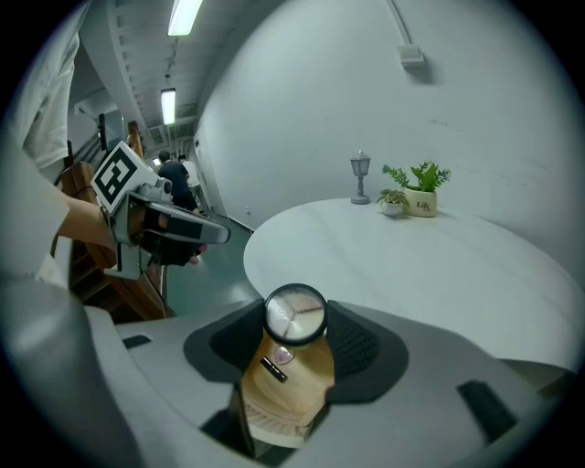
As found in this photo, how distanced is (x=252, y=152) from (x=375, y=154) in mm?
1103

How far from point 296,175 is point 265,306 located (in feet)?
3.079

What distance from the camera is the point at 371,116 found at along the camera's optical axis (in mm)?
439

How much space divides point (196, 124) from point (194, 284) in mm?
3544

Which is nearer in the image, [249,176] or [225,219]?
[249,176]

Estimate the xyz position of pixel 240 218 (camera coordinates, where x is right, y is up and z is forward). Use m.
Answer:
(-0.917, 0.255, 2.202)

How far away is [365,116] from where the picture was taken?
17.98 inches

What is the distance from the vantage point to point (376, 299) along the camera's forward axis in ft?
0.547

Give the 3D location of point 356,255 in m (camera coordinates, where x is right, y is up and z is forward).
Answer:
(0.116, -0.041, 0.255)

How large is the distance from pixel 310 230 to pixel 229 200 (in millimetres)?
2325

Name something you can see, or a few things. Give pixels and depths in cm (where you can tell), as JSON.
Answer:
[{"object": "round makeup compact", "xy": [296, 312], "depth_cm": 9.3}, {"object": "short dark stick", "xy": [273, 369]}, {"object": "little lamp", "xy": [361, 174], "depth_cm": 44.6}, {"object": "plant pot", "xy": [418, 199], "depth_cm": 33.3}]

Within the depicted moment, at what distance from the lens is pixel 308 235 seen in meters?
0.347

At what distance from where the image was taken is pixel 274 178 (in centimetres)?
111.0

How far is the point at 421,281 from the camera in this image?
170 mm

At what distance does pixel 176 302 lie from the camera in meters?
1.039

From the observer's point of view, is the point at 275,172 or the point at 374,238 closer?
the point at 374,238

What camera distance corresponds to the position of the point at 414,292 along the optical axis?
158 mm

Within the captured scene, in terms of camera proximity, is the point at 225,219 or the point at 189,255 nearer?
the point at 189,255
